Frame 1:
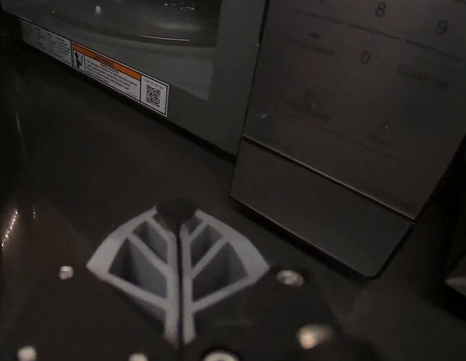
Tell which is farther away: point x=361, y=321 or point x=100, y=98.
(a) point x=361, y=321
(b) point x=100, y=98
(b)
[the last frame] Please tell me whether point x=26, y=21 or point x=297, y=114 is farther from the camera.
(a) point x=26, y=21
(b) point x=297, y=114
(a)
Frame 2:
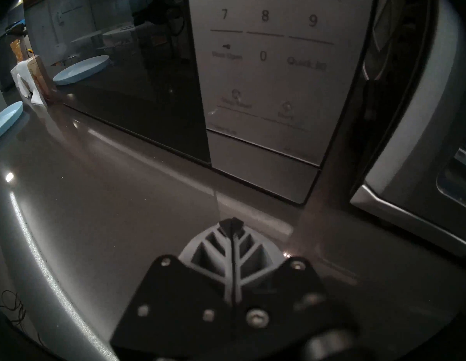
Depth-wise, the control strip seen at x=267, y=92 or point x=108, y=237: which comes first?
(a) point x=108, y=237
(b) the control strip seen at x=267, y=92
(b)
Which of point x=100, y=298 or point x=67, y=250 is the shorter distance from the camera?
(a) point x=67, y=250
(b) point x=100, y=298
(b)
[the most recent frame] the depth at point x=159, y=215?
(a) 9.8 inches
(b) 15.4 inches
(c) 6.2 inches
(c)
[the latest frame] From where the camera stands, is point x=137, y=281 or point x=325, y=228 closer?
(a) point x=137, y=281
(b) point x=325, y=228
(a)
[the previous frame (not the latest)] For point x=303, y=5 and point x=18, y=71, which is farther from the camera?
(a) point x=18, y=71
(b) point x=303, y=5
(a)
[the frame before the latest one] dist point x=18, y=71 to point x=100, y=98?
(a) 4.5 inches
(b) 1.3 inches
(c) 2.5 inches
(a)
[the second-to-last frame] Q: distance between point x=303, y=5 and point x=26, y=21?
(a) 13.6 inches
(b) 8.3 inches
(a)
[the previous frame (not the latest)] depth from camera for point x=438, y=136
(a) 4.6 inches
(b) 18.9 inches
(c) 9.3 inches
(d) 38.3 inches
(a)
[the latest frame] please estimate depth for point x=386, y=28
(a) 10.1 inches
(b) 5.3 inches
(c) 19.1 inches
(a)
